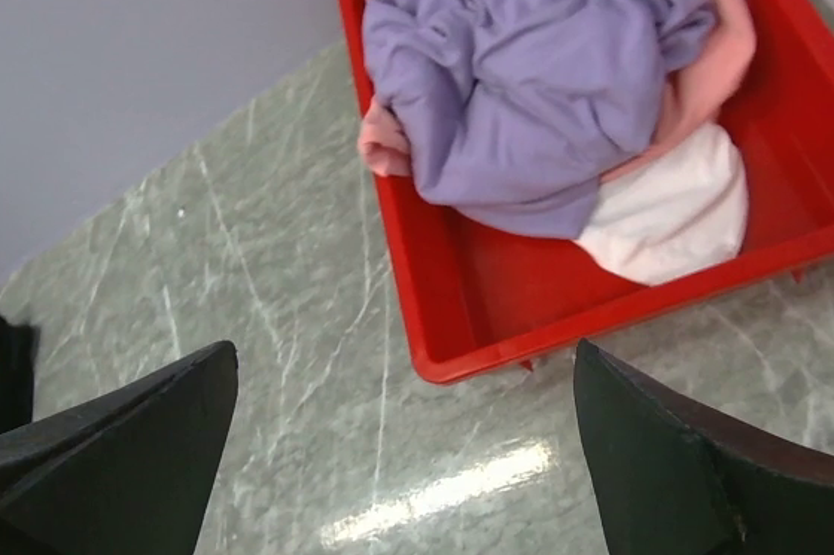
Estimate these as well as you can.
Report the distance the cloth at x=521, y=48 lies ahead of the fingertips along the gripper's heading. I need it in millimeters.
Looks like 285 millimeters.

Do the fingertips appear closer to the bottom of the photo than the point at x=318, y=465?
No.

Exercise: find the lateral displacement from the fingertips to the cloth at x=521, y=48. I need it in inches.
Estimate: 2.7 inches to the right.

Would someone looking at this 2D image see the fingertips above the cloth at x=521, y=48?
No.

